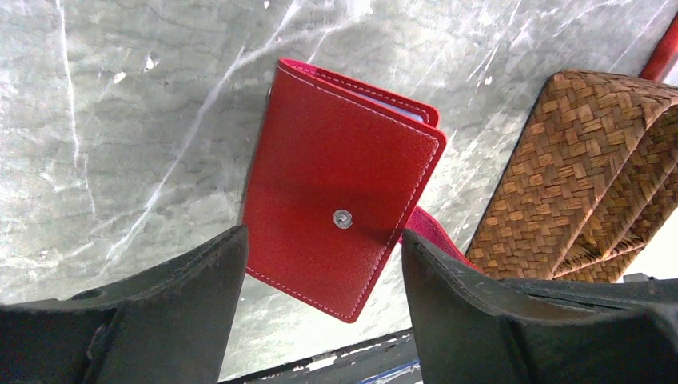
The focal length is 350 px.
- Please provide the x, y, z coordinates, in centimeters, of the red wallet in a frame centered at the closed fingertips of the gripper and aligned with the camera (x right, y down, z forward).
= (1.2, -3.9, -1.1)
